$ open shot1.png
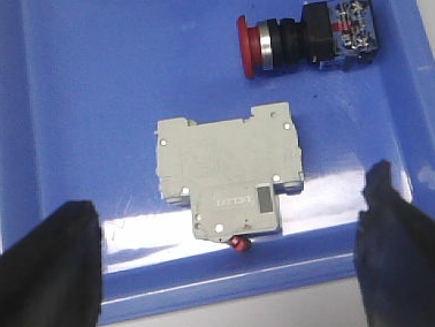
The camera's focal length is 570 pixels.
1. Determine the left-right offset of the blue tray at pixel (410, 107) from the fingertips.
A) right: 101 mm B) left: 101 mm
A
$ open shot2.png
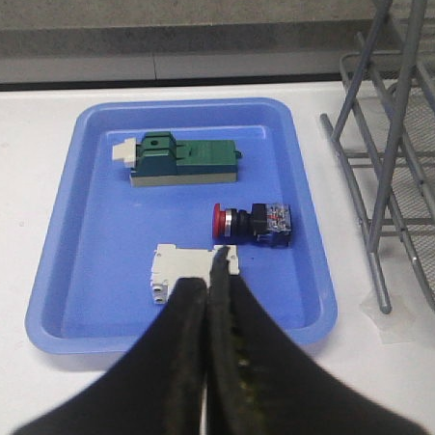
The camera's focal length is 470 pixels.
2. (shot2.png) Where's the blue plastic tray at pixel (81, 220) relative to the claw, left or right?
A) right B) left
B
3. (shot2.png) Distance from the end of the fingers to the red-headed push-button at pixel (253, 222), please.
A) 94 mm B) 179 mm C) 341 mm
C
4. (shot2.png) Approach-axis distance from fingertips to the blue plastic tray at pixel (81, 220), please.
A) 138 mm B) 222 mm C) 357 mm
C
